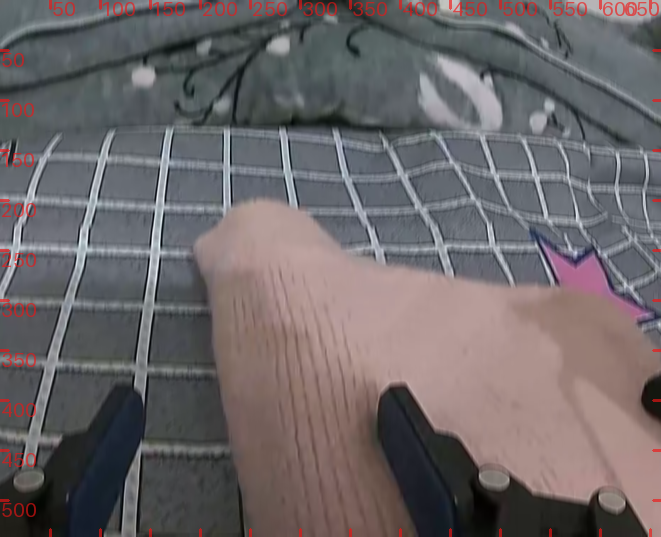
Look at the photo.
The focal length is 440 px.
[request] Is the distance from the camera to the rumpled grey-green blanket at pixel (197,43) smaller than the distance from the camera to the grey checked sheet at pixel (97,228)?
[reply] No.
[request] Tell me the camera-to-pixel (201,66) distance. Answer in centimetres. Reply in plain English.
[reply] Roughly 31.3 cm.
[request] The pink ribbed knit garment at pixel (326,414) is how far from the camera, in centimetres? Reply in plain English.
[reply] 11.8 cm from the camera.
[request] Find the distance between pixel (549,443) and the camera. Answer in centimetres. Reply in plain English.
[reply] Around 13.3 cm.
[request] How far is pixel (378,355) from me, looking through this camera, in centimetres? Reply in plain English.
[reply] Close to 14.3 cm.
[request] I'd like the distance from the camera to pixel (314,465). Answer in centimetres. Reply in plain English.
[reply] It's 10.7 cm away.
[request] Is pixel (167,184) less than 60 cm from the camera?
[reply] Yes.
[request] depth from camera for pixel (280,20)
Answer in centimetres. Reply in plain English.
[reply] Depth: 32.2 cm.
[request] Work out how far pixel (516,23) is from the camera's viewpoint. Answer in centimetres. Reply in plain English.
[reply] Approximately 38.7 cm.
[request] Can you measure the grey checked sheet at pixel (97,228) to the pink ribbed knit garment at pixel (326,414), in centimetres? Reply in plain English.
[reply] 18.4 cm or so.
